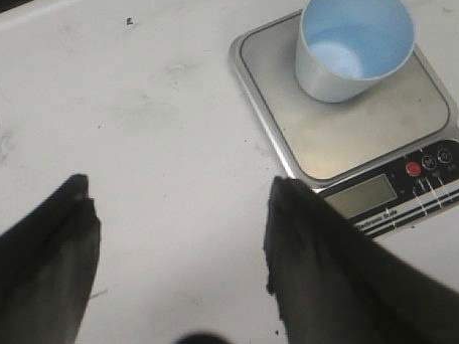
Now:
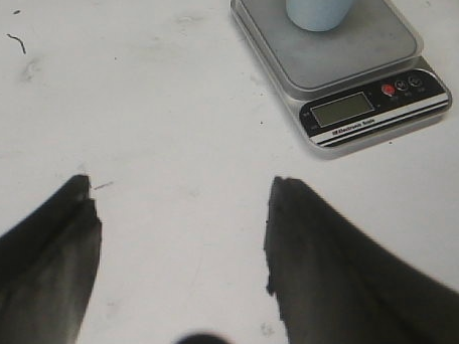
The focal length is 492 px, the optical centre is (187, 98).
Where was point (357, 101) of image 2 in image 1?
[378, 186]
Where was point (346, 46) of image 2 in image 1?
[366, 119]
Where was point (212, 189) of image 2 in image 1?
[216, 297]
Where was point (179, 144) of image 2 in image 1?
[177, 240]
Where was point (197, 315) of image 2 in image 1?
out of view
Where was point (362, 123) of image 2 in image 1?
[383, 216]
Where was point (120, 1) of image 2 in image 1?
[99, 45]
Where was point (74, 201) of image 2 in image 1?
on the gripper
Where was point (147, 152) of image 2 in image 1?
[142, 252]
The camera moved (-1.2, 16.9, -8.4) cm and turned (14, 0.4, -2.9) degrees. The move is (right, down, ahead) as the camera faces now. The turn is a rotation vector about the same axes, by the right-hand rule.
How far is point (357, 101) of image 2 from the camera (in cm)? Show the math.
In image 1: (378, 186)
Lens distortion: small
Without the rotation = (378, 186) rotated by (-14, -0.4, 2.9) degrees = (381, 329)
Disparity in y = 329 - 101 = 228 px
Pixels from centre = 329 - 98 = 231 px
Depth = (focal length * move down - pixels from centre * move ahead) / disparity = (492 * 16.9 - 231 * (-8.4)) / 228 = (8314.8 - (-1940.4)) / 228 = 10255.2 / 228 = 45.0 cm
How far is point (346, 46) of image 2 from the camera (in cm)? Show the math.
In image 1: (366, 119)
Lens distortion: small
Without the rotation = (366, 119) rotated by (-14, -0.4, 2.9) degrees = (365, 253)
Disparity in y = 253 - 46 = 207 px
Pixels from centre = 253 - 98 = 155 px
Depth = (focal length * move down - pixels from centre * move ahead) / disparity = (492 * 16.9 - 155 * (-8.4)) / 207 = (8314.8 - (-1302)) / 207 = 9616.8 / 207 = 46.5 cm
